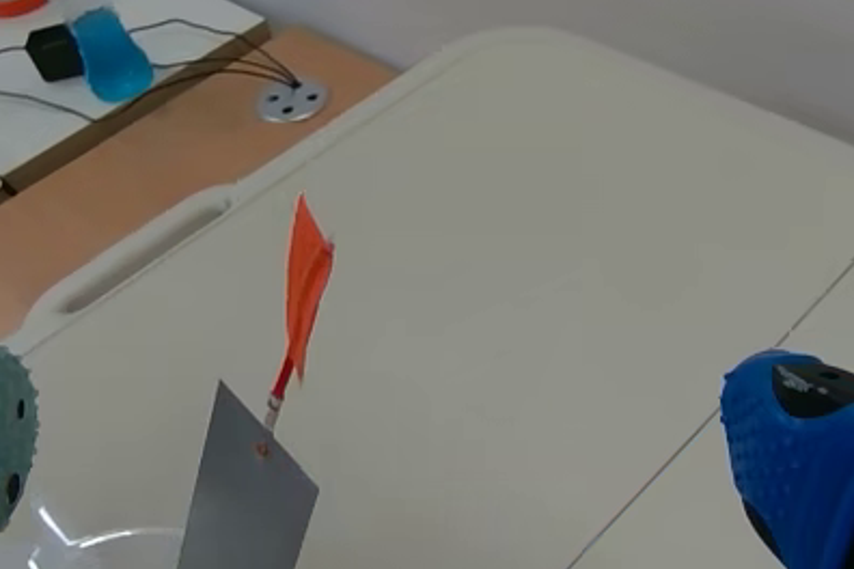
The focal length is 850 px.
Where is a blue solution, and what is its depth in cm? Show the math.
Position in the image: (121, 74)
Edge pixels: (85, 67), (135, 42)
Size in the image = sqrt((135 - 85)**2 + (67 - 42)**2) = 56 px
Real size ~ 6.0 cm
Depth = focal length * real size / size in the image = 850 * 6.0 / 56 = 91.1 cm
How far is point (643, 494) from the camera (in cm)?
31.2
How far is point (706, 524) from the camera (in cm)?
30.2
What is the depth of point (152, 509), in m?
0.334
